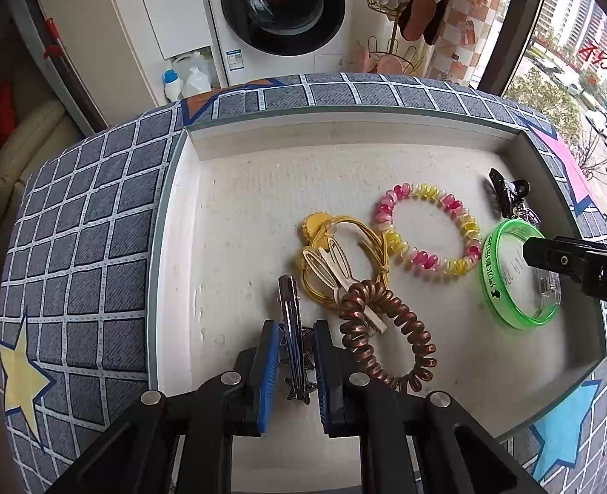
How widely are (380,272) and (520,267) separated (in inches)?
4.54

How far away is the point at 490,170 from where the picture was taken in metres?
0.180

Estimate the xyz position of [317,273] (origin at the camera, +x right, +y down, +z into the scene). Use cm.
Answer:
(0.7, 1.3, 12.9)

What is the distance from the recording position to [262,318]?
5.24 inches

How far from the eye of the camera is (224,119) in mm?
158

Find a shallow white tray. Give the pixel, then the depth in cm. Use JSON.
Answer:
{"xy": [336, 114], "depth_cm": 16.3}

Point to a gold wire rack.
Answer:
[396,46]

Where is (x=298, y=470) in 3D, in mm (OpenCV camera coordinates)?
(-2, 114, 98)

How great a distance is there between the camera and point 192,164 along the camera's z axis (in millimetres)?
166

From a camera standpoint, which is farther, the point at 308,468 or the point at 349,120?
the point at 349,120

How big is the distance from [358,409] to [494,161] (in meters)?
0.236

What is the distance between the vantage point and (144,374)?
12.0 centimetres

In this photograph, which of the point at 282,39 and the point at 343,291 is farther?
the point at 282,39

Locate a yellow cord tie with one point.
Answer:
(336, 234)

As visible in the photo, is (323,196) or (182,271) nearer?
(182,271)

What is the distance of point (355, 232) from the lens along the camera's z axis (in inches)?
5.95

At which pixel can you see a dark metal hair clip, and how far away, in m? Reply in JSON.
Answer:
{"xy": [289, 302], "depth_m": 0.129}

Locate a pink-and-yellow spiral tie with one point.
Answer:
(426, 229)

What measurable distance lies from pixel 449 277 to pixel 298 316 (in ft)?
0.301

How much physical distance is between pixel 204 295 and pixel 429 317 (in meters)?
0.126

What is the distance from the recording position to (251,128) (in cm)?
16.4

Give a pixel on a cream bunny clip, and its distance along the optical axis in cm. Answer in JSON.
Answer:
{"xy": [331, 268], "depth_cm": 13.1}

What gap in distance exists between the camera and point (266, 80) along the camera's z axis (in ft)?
0.740
